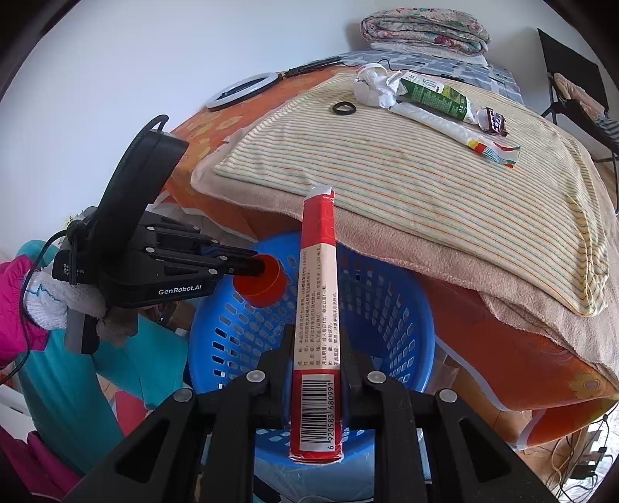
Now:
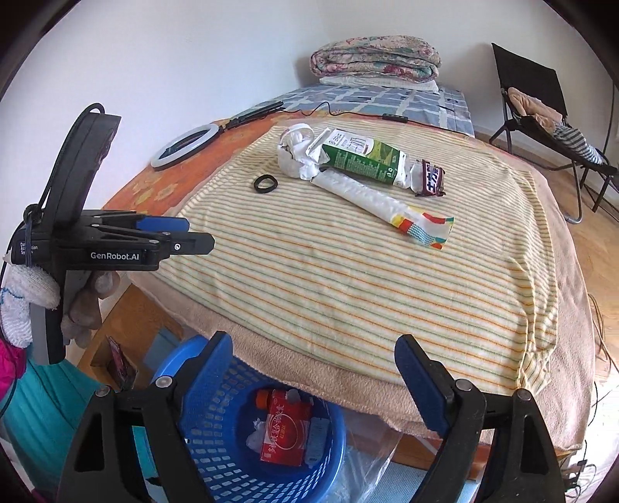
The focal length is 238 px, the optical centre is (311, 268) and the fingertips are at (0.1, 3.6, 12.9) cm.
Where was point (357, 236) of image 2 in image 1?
[440, 149]
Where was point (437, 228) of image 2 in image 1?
[506, 154]
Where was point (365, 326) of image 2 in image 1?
[461, 213]
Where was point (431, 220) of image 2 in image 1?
[500, 148]
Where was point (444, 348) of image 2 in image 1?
[527, 244]
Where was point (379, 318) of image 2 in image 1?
[471, 209]
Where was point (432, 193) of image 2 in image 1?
[497, 132]
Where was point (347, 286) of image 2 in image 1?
[439, 182]
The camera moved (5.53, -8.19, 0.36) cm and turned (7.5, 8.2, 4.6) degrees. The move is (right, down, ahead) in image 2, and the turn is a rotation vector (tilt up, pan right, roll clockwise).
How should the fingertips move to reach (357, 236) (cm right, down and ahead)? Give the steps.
Match in image 1: (440, 149)
Lens distortion: too large to triangulate
Estimated depth ≈ 25.2 cm
Right of the camera = (x − centre x) × depth / focal length = (357 − 311) × 25.2 / 238 = 4.9 cm
Down from the camera = (y − centre y) × depth / focal length = (236 − 268) × 25.2 / 238 = -3.4 cm
From the fingertips = (right, down, depth) − fingertips = (4.9, -3.4, 25.2) − (0.1, 3.6, 12.9) = (4.8, -7.0, 12.3) cm
Is that point where the fingertips would close? no
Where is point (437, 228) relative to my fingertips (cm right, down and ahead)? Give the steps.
Match in image 1: (506, 154)
Lens distortion: too large to triangulate
Estimated depth ≈ 22.9 cm
Right of the camera ≈ 13.6 cm
Down from the camera ≈ -4.4 cm
From the fingertips = (right, down, depth) − fingertips = (13.6, -4.4, 22.9) − (0.1, 3.6, 12.9) = (13.5, -8.0, 10.0) cm
Is that point where the fingertips would close? no
